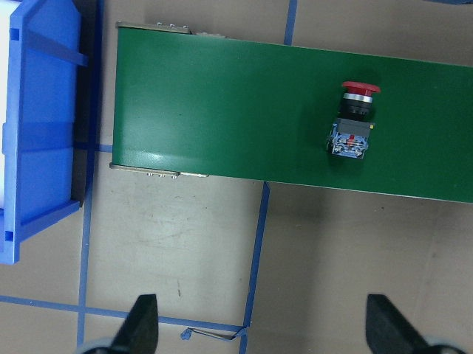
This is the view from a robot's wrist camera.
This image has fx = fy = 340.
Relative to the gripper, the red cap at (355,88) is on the right.
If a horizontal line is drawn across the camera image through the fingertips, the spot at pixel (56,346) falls below it.
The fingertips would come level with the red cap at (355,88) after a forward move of 21.8 cm.
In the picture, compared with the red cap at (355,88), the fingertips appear lower.
